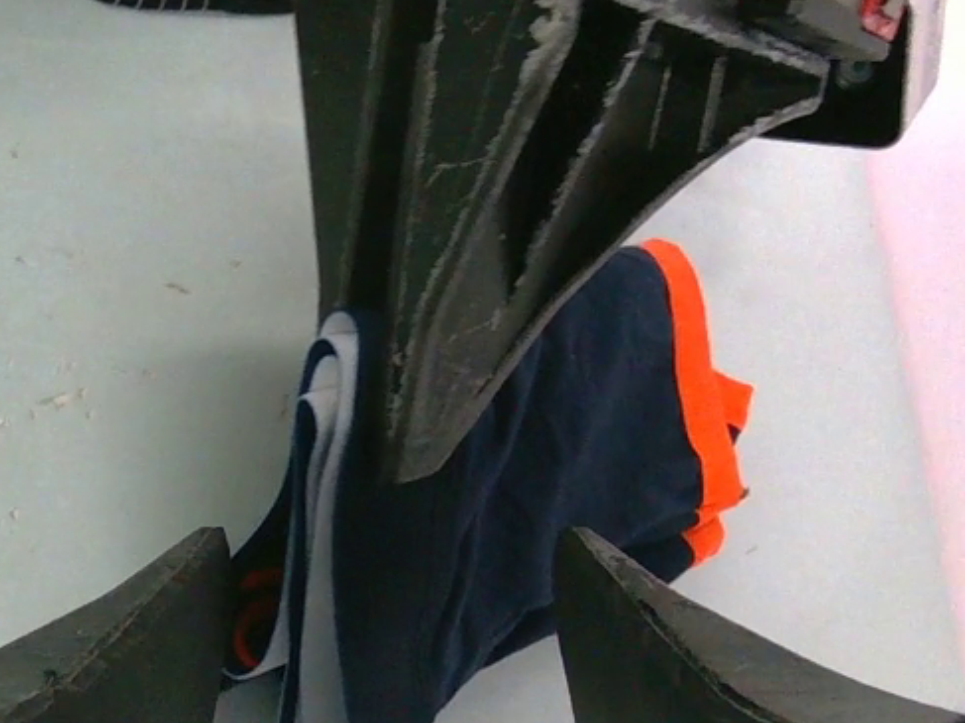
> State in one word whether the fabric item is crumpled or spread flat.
Crumpled
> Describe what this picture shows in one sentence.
Black gripper fingers are at a crumpled navy fabric item with bright orange trim on a pale surface.
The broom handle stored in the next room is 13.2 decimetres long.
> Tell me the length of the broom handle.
The broom handle is 13.2 decimetres long.
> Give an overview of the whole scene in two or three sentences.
A dark navy piece of fabric with orange edging and a pale band lies bunched up on a whitish surface dotted with small bits of debris. A worn black mechanical finger reaches down over it from the top, and two dark gripper tips show at the bottom edge. The right side of the view has a pinkish tint.
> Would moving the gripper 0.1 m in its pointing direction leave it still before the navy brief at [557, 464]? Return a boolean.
false
